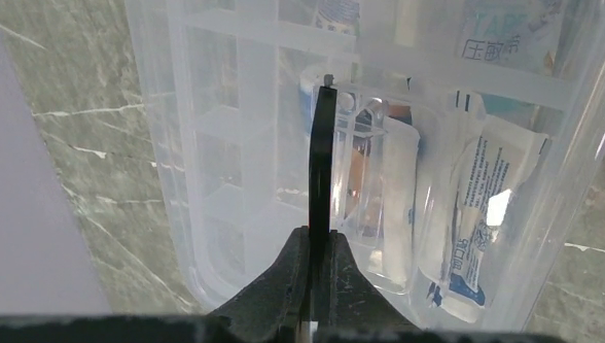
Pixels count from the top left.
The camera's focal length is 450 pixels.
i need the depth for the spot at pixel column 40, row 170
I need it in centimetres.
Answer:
Depth: 52.0 cm.
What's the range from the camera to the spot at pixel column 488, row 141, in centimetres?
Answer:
Roughly 14.7 cm from the viewpoint.
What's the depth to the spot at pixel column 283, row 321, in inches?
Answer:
Looks like 3.0 in.
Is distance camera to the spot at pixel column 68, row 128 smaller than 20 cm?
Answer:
nope
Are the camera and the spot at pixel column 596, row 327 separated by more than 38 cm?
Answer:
nope
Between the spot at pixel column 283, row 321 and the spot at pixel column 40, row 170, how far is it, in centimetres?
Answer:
Approximately 53.0 cm.
